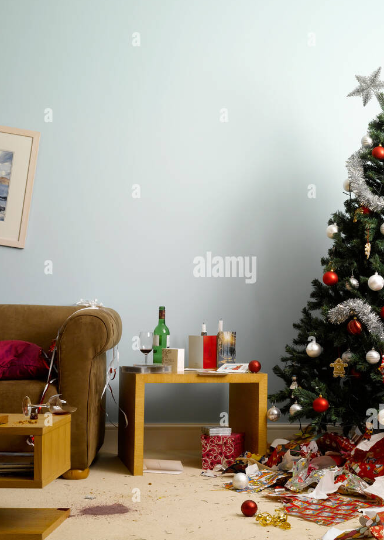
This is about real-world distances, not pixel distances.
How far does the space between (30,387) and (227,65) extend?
2152 mm

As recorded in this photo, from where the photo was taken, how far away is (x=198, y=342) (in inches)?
130

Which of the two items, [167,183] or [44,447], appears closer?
[44,447]

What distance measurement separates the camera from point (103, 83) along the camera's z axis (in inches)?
146

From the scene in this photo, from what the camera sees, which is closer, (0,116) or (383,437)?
(383,437)

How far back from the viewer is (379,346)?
9.12 feet

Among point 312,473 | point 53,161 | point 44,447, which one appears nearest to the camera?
point 44,447

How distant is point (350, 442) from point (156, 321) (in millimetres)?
1282

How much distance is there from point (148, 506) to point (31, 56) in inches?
102

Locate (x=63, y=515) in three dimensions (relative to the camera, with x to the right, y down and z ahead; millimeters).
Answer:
(-423, 812, 2123)

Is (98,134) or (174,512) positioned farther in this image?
(98,134)

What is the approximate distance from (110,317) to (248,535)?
1.24 meters

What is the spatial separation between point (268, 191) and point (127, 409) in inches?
57.7

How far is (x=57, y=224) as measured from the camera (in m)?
3.66

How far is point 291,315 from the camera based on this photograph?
3.67 m

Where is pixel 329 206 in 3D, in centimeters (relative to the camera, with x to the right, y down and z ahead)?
(79, -37, 372)

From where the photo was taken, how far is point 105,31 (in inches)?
147

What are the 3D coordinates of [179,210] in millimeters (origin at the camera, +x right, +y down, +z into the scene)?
(-70, -339, 3685)

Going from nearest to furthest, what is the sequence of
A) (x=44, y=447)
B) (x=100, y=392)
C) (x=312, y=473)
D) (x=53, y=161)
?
(x=44, y=447) < (x=312, y=473) < (x=100, y=392) < (x=53, y=161)

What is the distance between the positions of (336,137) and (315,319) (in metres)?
1.24

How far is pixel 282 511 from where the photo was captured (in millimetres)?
2269

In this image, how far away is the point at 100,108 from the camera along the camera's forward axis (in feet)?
12.2

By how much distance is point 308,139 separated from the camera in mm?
3747
